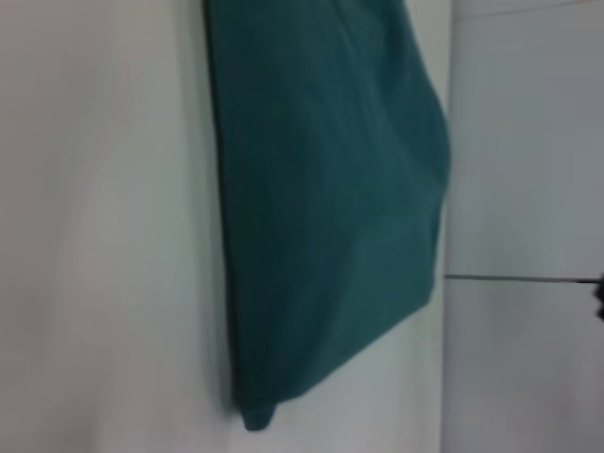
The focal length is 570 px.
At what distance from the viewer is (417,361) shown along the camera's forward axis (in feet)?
1.851

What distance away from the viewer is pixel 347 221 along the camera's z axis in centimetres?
21.7

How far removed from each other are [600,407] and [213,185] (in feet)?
1.915

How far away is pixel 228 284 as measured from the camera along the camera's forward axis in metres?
0.229

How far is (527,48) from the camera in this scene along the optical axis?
0.787 m

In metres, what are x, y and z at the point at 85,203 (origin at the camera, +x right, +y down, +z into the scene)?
(-0.058, -0.007, 0.160)

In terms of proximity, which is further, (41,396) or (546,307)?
(546,307)

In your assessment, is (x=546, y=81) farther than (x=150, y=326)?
Yes

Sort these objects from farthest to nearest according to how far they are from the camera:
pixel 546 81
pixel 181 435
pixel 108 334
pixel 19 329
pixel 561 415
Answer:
1. pixel 546 81
2. pixel 561 415
3. pixel 181 435
4. pixel 108 334
5. pixel 19 329

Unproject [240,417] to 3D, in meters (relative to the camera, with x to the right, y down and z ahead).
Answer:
(-0.023, 0.078, 0.239)

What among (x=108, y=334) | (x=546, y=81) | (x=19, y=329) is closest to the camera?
(x=19, y=329)

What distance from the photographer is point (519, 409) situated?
0.666 m

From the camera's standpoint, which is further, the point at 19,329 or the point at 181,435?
the point at 181,435

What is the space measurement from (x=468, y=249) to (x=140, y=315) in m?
0.630

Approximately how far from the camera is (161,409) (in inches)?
7.54

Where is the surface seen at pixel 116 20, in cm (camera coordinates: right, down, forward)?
(-5.3, -6.3, 17.3)

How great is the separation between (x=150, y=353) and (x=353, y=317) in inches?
3.31

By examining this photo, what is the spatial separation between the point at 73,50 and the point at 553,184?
0.690 meters

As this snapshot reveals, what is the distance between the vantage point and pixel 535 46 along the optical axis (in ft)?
2.569

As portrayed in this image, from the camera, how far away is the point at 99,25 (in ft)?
0.546

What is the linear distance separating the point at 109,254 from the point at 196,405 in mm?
72

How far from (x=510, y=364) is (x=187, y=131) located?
59.3cm

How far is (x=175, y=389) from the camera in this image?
0.198m
